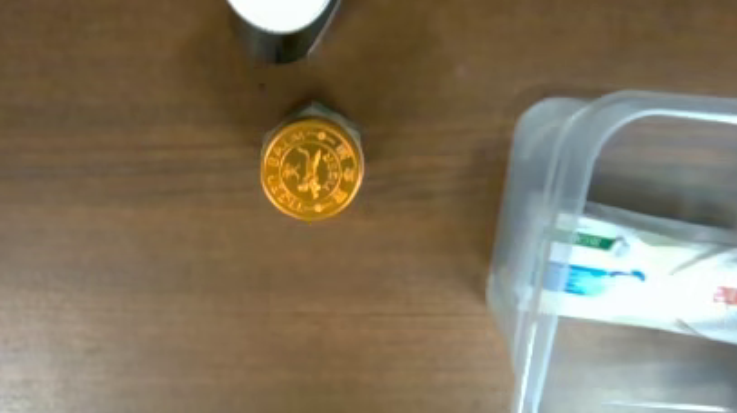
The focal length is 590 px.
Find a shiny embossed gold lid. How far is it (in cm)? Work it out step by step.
Position in the image: (310, 156)
Endpoints: (312, 116), (312, 220)
Span in the image = 220 - 116 = 104 px
Actual span ≈ 3.9 cm
Distance = focal length · actual span / span in the image = 590 · 3.9 / 104 = 22.1 cm
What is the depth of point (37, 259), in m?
0.284
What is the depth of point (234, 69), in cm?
25.8
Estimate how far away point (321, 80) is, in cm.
26.2
